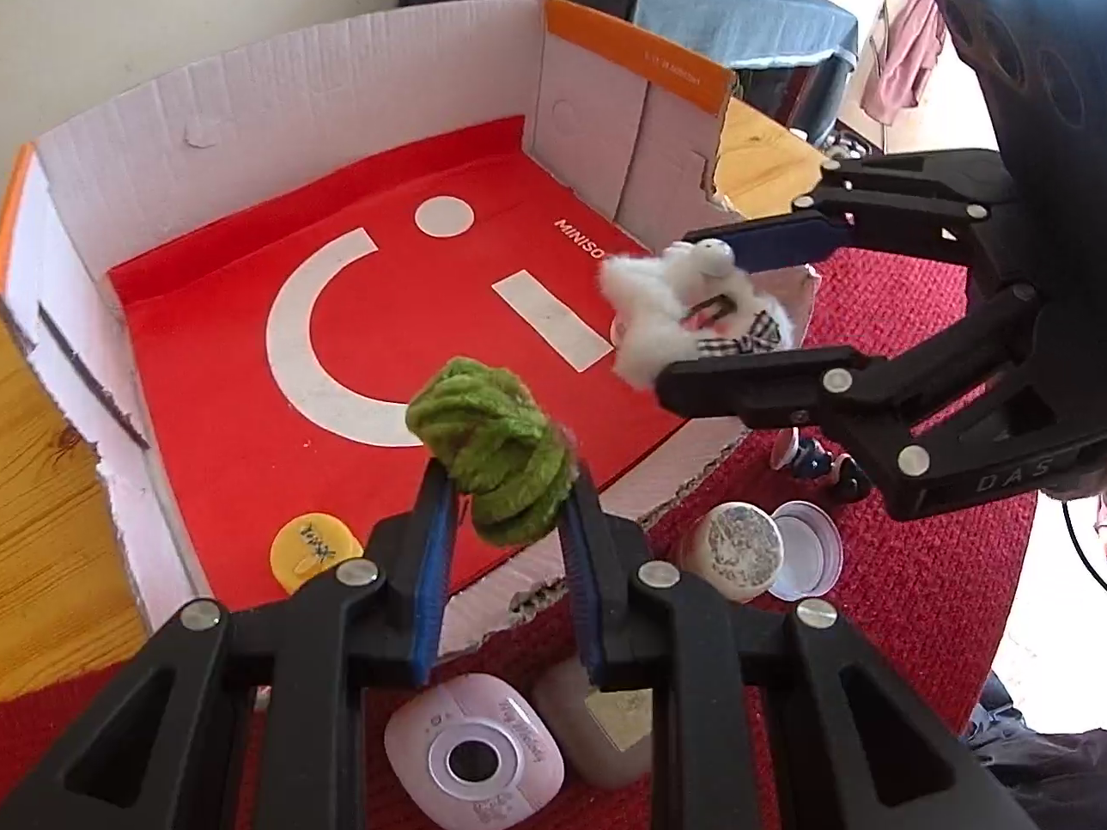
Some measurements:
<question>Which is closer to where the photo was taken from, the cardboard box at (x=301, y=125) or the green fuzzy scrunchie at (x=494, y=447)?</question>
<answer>the green fuzzy scrunchie</answer>
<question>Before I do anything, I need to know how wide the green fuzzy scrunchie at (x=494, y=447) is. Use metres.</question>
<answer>about 0.023 metres</answer>
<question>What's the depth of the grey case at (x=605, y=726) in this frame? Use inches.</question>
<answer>about 4.9 inches</answer>
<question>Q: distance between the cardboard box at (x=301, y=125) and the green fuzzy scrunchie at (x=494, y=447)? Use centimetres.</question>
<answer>about 20.5 centimetres</answer>
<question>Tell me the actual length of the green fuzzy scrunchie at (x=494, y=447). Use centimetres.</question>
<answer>about 4.1 centimetres</answer>
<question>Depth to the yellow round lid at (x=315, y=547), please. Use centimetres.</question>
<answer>about 14.8 centimetres</answer>
